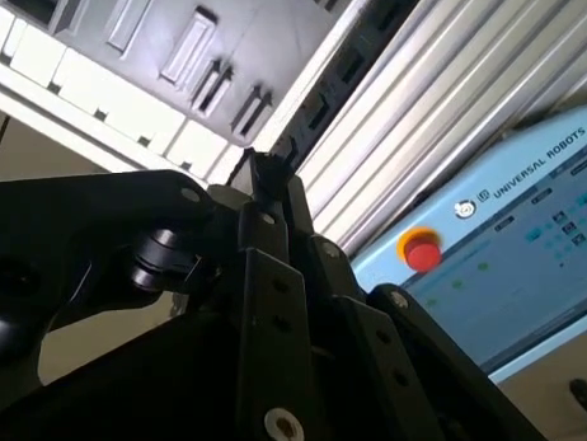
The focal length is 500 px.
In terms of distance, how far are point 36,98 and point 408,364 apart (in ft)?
1.250

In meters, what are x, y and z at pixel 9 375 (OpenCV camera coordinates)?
(-0.038, 0.021, 0.065)

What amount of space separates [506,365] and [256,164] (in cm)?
46.3

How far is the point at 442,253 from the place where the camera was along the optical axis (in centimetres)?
45.0

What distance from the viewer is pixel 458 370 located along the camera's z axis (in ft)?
0.330

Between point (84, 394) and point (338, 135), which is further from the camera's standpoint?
point (338, 135)

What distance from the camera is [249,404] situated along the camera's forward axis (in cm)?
6.4

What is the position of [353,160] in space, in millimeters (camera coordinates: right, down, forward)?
(50, -51, 430)

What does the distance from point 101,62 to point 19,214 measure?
1.044 ft

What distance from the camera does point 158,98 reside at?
0.376 metres

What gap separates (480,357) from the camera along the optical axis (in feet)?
1.706

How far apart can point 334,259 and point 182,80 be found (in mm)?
281

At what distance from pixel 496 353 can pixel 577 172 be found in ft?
0.652

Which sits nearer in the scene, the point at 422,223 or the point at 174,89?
the point at 174,89

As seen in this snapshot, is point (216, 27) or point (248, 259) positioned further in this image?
point (216, 27)

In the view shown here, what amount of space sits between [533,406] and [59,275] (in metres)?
2.167

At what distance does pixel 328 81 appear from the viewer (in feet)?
0.503

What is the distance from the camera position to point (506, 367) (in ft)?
1.716

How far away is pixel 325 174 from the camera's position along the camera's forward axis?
1.420 ft

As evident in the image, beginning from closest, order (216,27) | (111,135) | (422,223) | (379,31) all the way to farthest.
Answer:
(379,31), (216,27), (111,135), (422,223)

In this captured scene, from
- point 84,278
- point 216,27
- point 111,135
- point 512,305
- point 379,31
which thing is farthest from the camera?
point 512,305

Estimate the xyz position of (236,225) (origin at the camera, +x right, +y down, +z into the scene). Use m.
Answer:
(-0.013, 0.001, 0.117)

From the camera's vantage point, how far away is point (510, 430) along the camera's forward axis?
8.8 centimetres
